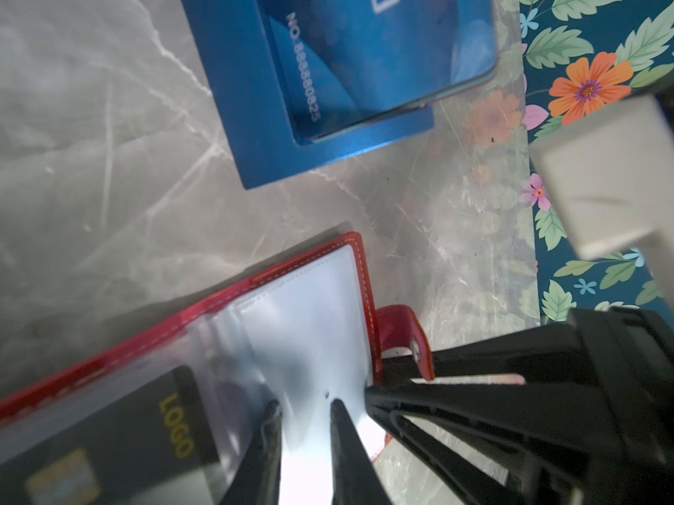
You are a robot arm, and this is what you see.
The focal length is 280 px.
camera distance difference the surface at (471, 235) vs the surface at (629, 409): 0.18 m.
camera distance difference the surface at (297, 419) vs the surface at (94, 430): 0.04 m.
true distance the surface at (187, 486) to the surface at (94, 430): 0.03 m.
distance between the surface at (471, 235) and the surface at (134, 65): 0.26 m.
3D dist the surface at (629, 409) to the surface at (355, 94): 0.11 m.
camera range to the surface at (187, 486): 0.07 m.
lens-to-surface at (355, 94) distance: 0.08 m.
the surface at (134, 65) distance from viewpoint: 0.07 m.
